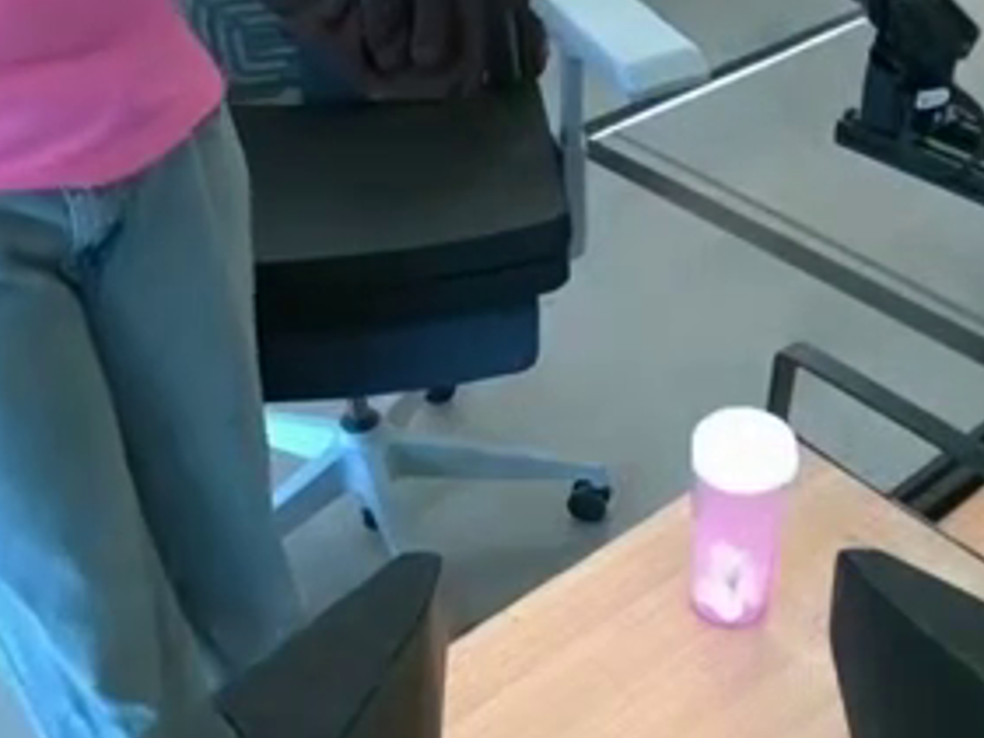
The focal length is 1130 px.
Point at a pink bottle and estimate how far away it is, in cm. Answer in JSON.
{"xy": [740, 442], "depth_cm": 28.9}
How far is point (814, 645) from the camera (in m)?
0.314
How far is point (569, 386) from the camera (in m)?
1.940
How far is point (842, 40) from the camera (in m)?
3.087
